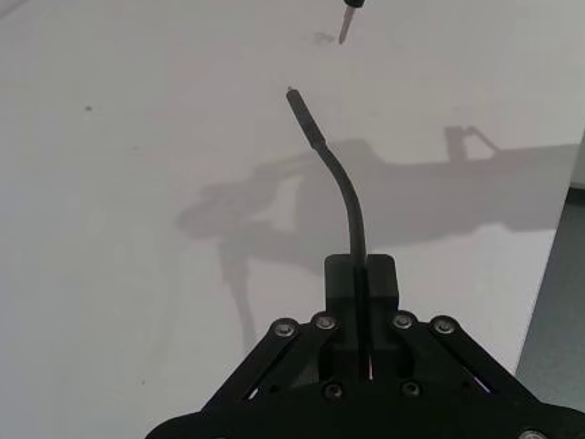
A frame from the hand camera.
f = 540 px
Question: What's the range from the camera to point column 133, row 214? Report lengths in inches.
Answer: 13.1 in

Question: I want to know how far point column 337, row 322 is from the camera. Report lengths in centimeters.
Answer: 14.9 cm

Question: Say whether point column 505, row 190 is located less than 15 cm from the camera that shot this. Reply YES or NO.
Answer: NO

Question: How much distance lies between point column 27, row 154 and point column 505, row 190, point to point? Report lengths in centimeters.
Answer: 31.7 cm

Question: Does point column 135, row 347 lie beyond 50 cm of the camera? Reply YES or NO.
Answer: NO

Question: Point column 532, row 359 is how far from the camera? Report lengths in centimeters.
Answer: 99.5 cm

